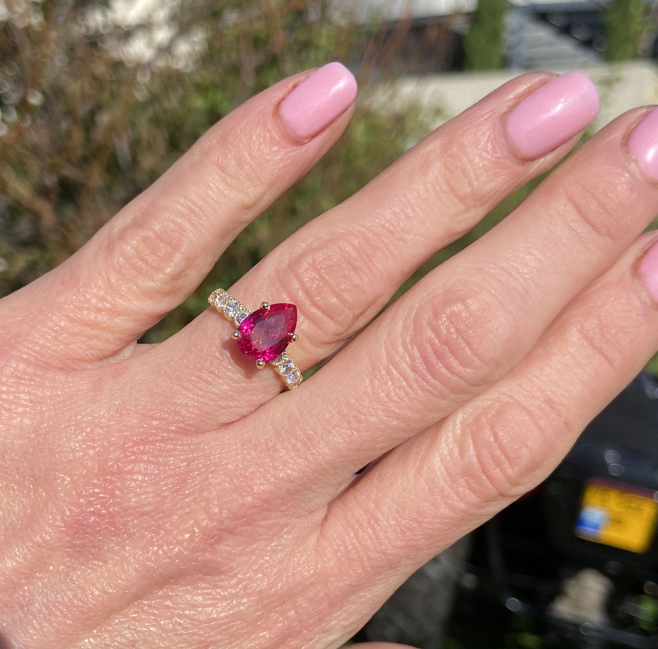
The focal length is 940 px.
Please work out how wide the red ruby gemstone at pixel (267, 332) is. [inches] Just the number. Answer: 0.3
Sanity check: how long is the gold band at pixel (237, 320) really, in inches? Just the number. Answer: 0.8
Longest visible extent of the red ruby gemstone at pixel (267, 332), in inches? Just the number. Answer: 0.4
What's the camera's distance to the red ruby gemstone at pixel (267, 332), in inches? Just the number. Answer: 5.4
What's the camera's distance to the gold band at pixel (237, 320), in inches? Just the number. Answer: 5.6
